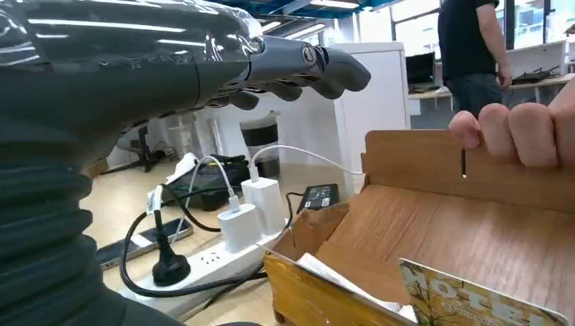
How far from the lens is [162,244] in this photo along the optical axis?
301mm

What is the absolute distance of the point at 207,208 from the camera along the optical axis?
569 millimetres

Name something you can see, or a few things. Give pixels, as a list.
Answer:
- power strip (217, 261)

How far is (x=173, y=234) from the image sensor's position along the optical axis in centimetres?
46.0
